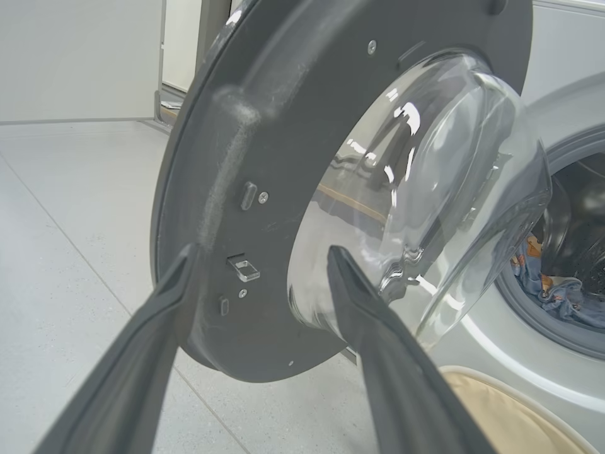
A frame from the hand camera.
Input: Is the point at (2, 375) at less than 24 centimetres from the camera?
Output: No
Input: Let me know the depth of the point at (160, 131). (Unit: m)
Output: I'd estimate 1.892 metres.
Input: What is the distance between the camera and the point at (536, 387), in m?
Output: 0.517 metres, roughly.
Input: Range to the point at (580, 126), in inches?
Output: It's roughly 16.3 inches from the lens.
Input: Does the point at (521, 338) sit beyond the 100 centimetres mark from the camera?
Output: No
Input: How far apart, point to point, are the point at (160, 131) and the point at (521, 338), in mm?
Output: It's about 2030 millimetres.
